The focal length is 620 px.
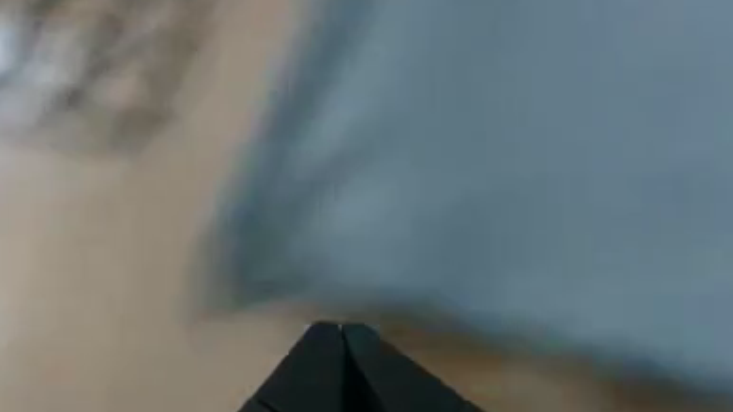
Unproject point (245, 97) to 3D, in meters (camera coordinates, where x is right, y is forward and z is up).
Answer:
(-0.035, 0.176, 0.031)

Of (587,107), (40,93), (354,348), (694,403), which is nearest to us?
(354,348)

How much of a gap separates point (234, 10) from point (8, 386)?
0.128m

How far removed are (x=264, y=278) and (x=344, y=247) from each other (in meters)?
0.022

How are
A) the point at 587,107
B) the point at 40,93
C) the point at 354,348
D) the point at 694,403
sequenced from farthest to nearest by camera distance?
the point at 40,93
the point at 587,107
the point at 694,403
the point at 354,348

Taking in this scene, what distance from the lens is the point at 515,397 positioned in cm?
14.4

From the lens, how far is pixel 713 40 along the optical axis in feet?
0.535

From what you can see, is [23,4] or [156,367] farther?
[23,4]

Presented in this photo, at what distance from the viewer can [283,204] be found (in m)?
0.165

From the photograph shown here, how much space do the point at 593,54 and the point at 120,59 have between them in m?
0.135

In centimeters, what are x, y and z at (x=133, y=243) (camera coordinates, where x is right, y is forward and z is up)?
(-6.6, 16.8, -1.1)

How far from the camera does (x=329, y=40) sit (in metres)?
0.178

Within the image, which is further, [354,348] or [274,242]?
[274,242]

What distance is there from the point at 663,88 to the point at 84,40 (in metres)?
0.166

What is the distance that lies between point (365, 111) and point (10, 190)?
4.38 inches

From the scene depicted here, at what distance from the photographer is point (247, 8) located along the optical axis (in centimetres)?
18.5

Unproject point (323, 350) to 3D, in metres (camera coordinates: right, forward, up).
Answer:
(-0.007, 0.089, -0.021)

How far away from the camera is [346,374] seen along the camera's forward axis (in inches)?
3.27

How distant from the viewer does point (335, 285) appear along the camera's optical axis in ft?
0.514

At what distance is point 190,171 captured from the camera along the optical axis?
0.172m

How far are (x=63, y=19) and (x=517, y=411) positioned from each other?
0.178 meters

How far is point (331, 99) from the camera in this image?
0.564 ft

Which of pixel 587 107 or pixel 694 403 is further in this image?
pixel 587 107
